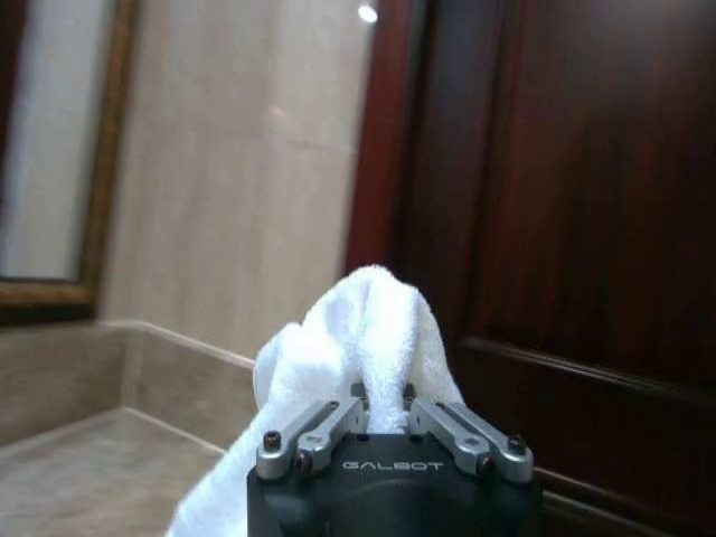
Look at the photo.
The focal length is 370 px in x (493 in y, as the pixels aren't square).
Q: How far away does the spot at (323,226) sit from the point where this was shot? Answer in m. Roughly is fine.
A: Estimated at 0.56 m.
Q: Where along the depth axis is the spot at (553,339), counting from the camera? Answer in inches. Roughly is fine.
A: Roughly 21 in from the viewpoint.
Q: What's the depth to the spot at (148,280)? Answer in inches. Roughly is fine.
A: Depth: 25 in.
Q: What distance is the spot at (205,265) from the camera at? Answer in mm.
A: I'd say 605 mm.
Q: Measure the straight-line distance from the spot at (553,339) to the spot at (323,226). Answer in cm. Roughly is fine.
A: Around 36 cm, point to point.
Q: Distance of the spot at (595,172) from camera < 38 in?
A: Yes.
